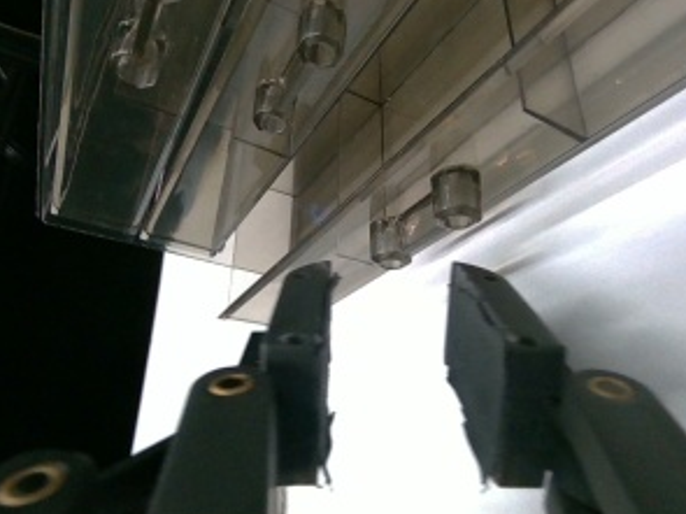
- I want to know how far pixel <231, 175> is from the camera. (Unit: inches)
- 6.5 in
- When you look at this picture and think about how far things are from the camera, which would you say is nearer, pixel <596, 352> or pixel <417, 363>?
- Pixel <596, 352>
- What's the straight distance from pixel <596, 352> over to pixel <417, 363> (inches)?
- 2.1 in
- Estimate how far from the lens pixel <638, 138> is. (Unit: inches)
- 3.7 in
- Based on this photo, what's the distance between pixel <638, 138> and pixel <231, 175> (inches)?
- 4.6 in
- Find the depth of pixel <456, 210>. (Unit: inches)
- 4.3 in
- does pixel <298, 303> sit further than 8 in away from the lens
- No
